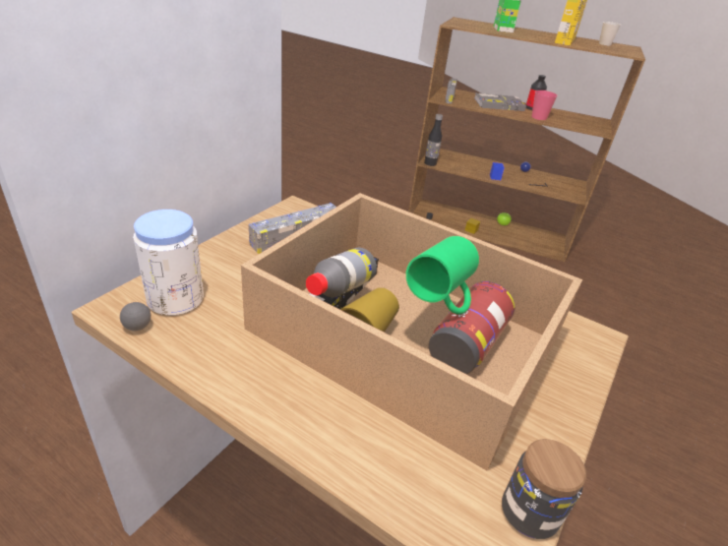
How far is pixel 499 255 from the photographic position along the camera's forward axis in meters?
0.805

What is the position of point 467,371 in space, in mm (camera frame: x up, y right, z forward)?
(-138, 145, 711)

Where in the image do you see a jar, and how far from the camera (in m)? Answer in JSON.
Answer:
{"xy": [168, 261], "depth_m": 0.721}

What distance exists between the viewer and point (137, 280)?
845 millimetres

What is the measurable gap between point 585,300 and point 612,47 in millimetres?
1005

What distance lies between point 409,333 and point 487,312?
12.9 cm

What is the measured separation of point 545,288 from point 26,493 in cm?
132.8

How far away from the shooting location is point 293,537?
123.3 cm

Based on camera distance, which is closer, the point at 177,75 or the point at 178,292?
the point at 178,292

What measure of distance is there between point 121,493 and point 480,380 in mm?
862

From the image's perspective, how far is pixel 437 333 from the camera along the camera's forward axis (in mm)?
712

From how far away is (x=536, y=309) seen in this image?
812 mm

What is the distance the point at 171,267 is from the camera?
2.390 ft

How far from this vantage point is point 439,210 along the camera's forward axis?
267.2cm

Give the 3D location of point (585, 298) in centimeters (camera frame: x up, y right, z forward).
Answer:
(-10.9, 94.1, 216.3)

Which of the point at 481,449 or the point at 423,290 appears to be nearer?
the point at 481,449

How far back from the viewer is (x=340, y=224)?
883 millimetres

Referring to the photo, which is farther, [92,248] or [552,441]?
[92,248]

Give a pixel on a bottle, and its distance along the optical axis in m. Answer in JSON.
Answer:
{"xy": [341, 273], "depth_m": 0.739}

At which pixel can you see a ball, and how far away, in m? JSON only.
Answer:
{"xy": [135, 316], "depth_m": 0.725}
